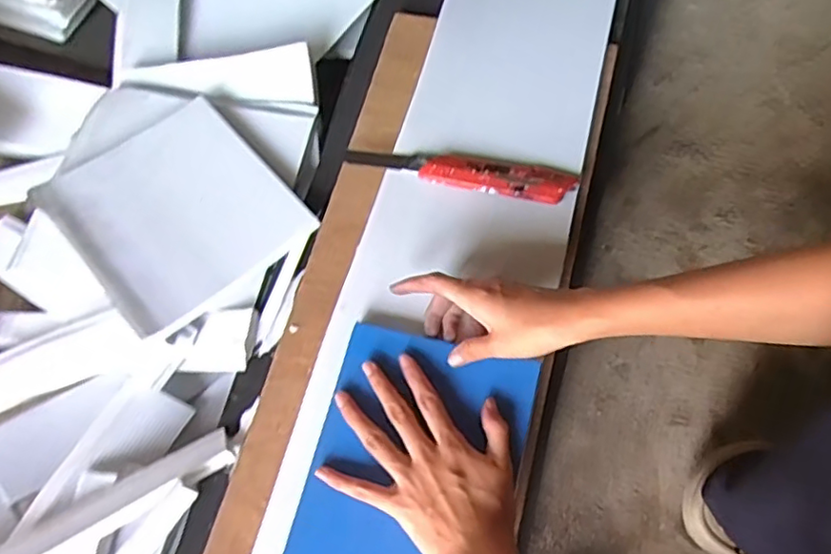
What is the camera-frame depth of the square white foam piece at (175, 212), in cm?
52.1
